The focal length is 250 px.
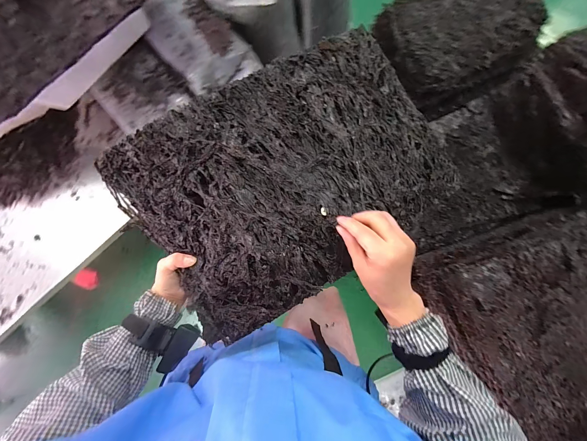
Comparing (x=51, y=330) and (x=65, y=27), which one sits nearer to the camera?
(x=65, y=27)

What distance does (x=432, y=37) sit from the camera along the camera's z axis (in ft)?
2.27

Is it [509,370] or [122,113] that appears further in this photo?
[122,113]

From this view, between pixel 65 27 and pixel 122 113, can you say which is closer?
pixel 65 27

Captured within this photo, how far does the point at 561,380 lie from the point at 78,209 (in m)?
1.16

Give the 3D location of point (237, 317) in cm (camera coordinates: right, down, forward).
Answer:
(-7.9, 13.7, 35.6)

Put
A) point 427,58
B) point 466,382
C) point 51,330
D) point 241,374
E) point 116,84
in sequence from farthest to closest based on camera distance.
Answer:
point 51,330 → point 427,58 → point 116,84 → point 466,382 → point 241,374

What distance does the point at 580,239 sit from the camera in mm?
481

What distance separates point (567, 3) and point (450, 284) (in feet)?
5.72

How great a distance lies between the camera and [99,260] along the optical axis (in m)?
1.26

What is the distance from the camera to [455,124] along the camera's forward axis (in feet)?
2.35

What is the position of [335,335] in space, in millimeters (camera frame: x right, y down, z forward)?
(101, 277, 609)

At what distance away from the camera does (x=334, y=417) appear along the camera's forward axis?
21.5 cm

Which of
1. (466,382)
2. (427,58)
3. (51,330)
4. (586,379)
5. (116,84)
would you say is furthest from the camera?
(51,330)

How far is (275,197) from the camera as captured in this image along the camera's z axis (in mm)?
349

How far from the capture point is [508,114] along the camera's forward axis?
0.72 m

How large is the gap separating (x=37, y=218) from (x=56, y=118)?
27.9 cm

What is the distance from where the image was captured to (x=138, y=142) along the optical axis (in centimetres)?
33.9

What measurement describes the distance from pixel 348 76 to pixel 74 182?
76.4 centimetres

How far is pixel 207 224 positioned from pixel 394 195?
0.28m

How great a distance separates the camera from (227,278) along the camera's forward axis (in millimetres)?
353

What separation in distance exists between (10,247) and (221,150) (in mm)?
799

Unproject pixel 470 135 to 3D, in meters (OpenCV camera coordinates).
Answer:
(0.494, -0.235, 0.701)
